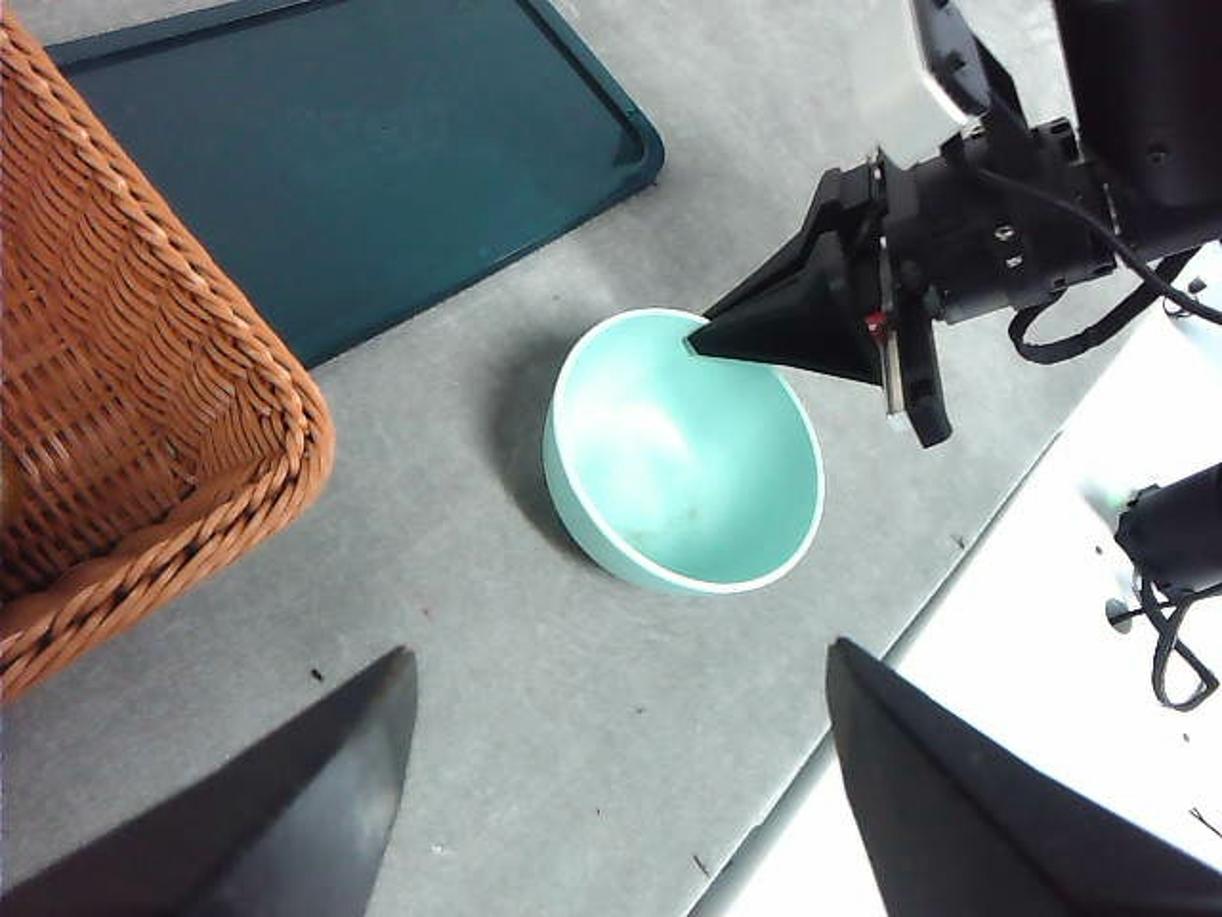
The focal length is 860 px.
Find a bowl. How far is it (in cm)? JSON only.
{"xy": [684, 449], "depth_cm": 39.2}
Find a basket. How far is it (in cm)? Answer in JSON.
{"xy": [115, 381], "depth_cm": 29.8}
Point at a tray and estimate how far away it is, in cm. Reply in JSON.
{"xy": [344, 155], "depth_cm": 38.2}
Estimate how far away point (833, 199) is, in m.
0.34
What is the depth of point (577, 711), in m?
0.33
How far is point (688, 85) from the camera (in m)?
0.51
